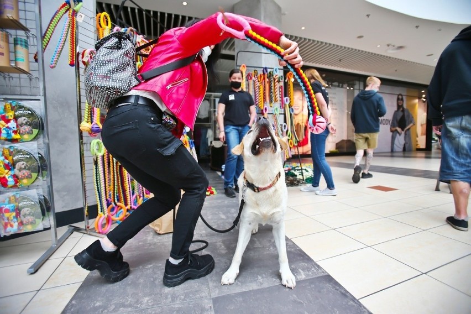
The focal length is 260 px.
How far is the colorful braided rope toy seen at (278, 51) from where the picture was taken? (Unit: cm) 101.2 cm
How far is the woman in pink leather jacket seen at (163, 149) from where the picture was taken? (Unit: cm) 112.9 cm
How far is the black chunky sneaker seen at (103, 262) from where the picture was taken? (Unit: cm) 131.2 cm
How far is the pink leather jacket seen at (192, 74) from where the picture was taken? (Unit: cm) 122.9 cm
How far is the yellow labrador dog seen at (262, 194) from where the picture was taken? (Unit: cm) 137.8 cm
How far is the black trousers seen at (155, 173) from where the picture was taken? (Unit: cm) 118.1 cm
